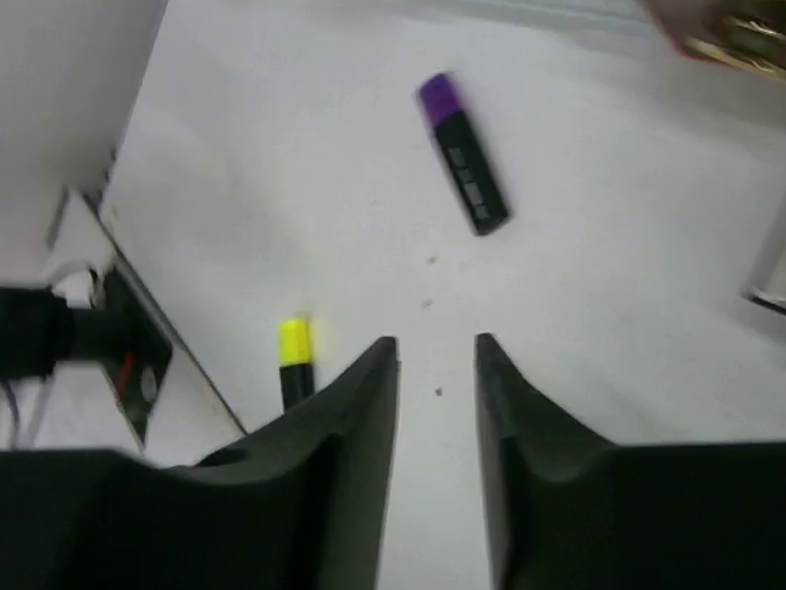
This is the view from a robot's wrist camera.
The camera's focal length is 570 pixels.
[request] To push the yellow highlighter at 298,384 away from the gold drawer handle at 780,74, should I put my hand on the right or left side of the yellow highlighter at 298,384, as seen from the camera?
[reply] right
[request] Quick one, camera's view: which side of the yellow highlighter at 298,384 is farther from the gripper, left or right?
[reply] left
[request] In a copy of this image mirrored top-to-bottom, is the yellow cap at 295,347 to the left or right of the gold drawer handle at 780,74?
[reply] left
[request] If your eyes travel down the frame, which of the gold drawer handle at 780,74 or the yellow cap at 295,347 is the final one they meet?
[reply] the yellow cap
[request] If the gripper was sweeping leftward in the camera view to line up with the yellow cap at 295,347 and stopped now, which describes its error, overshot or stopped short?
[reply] stopped short
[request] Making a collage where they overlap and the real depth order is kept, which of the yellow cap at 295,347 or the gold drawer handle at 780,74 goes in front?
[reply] the gold drawer handle
